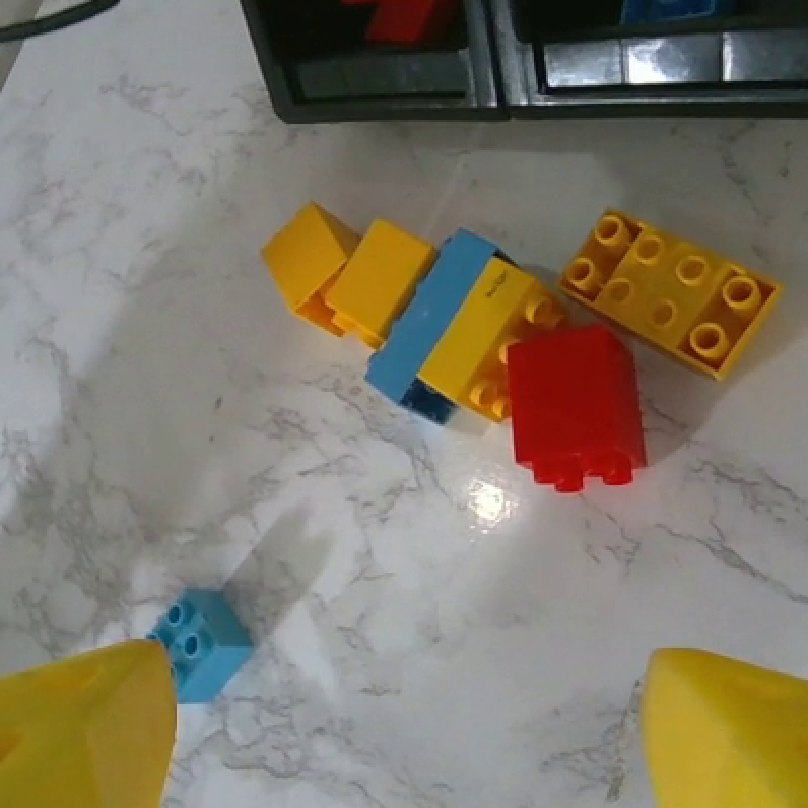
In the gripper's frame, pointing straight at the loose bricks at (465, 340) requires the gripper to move down.
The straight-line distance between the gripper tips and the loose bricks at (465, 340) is 18 cm.
